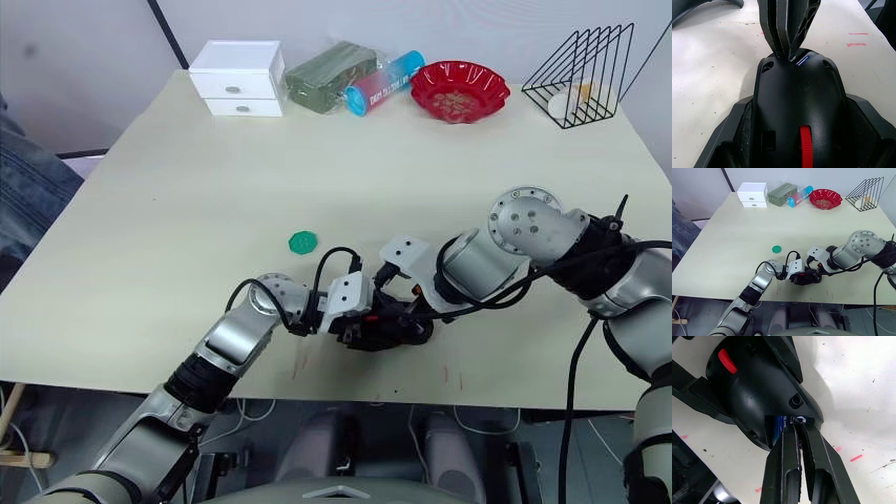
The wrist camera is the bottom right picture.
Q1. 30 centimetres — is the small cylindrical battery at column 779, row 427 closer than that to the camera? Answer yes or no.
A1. yes

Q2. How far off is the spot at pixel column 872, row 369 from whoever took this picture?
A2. ~11.3 centimetres

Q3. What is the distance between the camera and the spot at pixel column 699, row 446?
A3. ~16.1 centimetres

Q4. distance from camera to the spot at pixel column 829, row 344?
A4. ~11.2 centimetres

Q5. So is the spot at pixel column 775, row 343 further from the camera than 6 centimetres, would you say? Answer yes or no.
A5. yes

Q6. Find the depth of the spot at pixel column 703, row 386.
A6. ~9.9 centimetres

